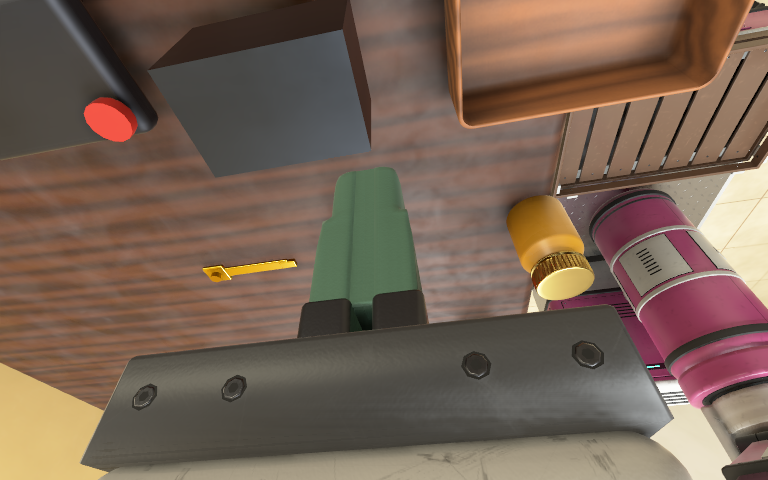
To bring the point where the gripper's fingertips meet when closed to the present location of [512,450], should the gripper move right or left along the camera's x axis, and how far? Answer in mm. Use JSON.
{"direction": "right", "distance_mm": 21}

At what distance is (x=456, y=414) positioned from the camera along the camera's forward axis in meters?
0.056

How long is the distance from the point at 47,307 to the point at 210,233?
11.27 inches

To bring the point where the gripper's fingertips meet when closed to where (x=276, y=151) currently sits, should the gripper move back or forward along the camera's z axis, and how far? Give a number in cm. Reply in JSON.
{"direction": "forward", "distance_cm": 6.3}

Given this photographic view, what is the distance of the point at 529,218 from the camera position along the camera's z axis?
338 mm

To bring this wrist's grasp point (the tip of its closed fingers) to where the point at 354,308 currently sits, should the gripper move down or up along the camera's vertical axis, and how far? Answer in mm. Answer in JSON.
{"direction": "down", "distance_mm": 26}

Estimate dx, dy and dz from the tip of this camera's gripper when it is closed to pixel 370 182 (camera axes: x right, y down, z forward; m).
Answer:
(-0.001, -0.007, -0.019)

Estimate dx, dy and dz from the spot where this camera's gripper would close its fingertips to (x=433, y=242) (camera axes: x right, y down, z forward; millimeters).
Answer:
(57, 13, 269)

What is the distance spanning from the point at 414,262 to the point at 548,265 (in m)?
0.255

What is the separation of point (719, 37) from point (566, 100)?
3.41 inches

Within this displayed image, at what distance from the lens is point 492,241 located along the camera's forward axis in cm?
40.1

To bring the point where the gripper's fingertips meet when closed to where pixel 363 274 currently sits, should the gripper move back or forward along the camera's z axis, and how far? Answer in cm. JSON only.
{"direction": "back", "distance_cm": 4.4}

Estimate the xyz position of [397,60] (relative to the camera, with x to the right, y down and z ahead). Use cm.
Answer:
(1.0, -12.9, 26.0)

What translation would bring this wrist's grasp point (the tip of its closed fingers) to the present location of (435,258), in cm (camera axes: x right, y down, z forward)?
(6.2, 3.2, 28.9)

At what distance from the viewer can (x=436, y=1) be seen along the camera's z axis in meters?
0.234

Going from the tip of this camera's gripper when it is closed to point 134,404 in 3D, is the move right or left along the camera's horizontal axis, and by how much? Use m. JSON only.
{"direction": "left", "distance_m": 0.043}

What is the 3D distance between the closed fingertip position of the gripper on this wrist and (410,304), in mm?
60

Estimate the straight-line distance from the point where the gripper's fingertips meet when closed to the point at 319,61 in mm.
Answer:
80

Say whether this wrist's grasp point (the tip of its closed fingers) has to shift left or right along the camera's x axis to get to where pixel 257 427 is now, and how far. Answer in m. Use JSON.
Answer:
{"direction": "left", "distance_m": 0.018}

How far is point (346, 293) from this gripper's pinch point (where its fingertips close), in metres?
0.053
